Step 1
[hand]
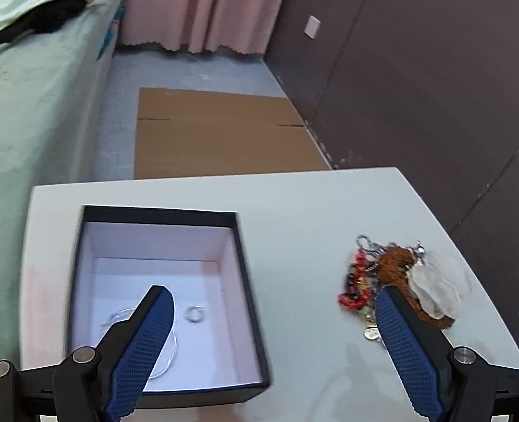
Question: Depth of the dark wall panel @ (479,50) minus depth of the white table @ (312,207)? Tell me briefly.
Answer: Just about 8.9 inches.

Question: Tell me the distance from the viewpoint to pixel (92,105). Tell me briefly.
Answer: Pixel (92,105) sits about 26.0 inches away.

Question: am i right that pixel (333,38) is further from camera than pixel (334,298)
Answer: yes

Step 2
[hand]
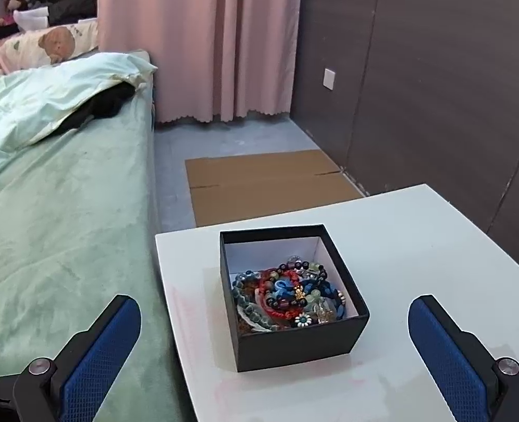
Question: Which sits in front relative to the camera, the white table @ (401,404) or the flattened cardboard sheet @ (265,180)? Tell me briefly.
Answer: That's the white table.

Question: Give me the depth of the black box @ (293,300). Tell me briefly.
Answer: About 10.3 inches from the camera.

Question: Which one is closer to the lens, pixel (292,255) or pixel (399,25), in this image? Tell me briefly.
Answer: It looks like pixel (292,255) is nearer.

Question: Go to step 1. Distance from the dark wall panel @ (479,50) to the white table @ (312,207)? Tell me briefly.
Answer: My estimate is 24.7 inches.

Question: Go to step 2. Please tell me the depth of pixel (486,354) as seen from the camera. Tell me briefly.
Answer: That's 2.6 inches.

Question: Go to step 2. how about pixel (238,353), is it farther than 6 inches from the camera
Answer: yes

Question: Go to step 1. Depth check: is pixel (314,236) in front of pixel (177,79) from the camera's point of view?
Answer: yes

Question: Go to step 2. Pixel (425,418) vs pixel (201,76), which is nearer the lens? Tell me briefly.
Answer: Pixel (425,418) is in front.

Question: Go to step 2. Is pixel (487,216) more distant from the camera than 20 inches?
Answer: yes

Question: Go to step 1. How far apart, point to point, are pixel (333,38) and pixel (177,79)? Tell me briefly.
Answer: Best guess: 27.4 inches.

